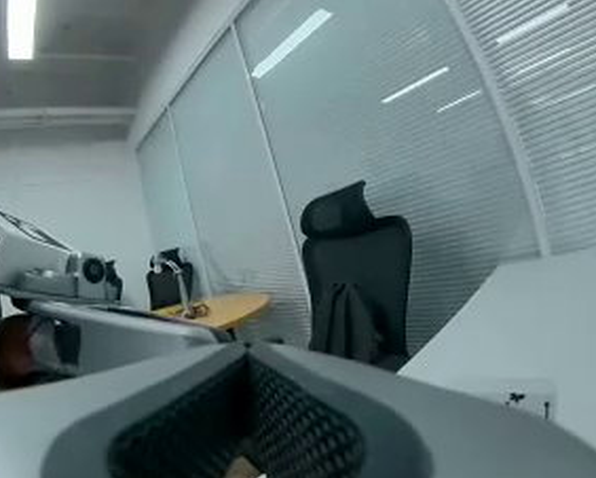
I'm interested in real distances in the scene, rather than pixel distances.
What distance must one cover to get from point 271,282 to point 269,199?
515 mm

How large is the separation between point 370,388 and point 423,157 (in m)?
1.190

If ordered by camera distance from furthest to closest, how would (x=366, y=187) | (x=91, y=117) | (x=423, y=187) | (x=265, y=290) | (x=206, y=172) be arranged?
(x=91, y=117), (x=206, y=172), (x=265, y=290), (x=366, y=187), (x=423, y=187)

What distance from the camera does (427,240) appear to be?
3.919 ft

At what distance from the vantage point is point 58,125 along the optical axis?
295.1 centimetres

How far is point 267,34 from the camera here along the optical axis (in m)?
1.542

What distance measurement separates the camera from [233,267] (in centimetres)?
225.8

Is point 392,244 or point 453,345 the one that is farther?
point 392,244

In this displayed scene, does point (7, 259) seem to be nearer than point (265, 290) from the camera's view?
Yes

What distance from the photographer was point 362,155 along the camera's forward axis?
131.7 centimetres

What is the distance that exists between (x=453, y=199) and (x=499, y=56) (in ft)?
1.659

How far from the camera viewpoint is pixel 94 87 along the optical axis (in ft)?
10.138

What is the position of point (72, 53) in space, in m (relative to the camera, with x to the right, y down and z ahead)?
(-2.221, -1.801, 2.358)

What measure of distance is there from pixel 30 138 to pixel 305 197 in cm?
334.6

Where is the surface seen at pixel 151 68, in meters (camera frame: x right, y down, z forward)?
(-1.452, -1.685, 2.678)

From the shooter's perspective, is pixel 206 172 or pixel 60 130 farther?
pixel 60 130

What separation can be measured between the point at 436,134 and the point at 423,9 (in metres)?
0.468

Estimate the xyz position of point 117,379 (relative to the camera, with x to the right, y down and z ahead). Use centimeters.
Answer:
(-5.2, 4.3, 8.3)

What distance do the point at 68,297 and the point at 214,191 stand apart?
2.168 metres

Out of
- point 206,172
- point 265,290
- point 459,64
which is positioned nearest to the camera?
point 459,64

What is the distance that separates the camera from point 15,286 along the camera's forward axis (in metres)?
0.147

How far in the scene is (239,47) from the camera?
5.638 feet

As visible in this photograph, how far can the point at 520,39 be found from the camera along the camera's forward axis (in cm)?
78.1
